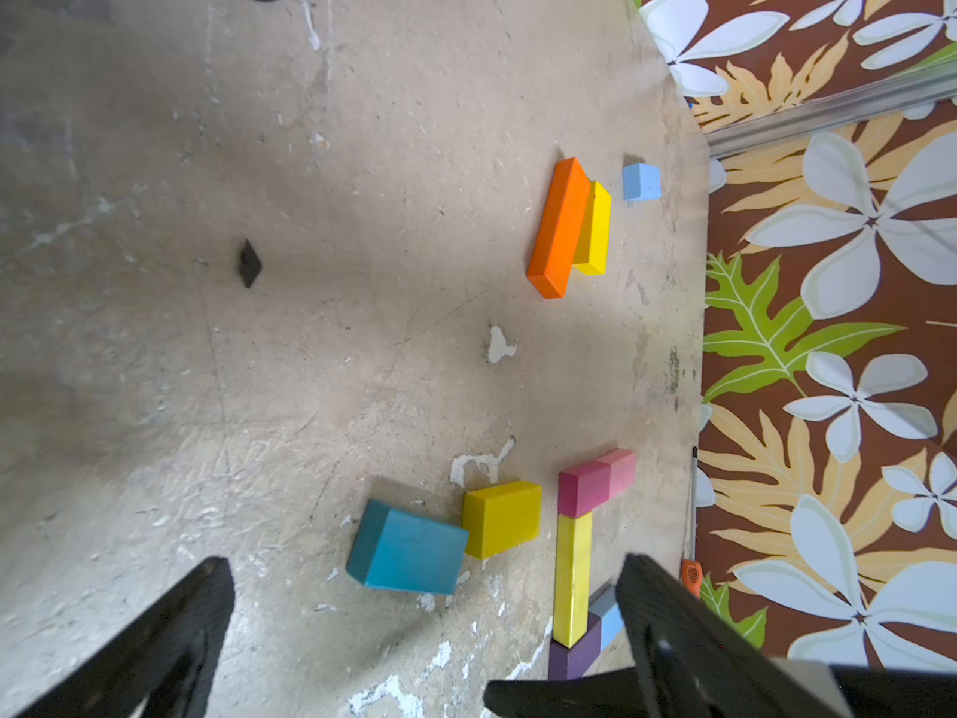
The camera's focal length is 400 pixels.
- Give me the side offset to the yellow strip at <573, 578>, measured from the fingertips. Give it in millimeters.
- right by 104 millimeters
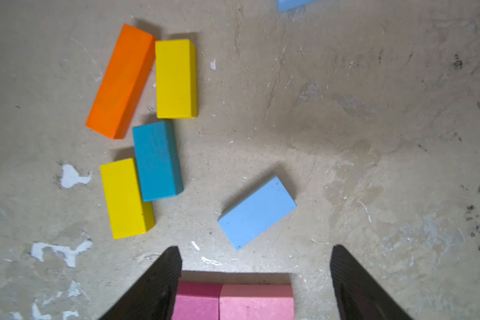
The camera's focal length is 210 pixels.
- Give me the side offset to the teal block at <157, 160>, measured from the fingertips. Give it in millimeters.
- left by 81 millimeters
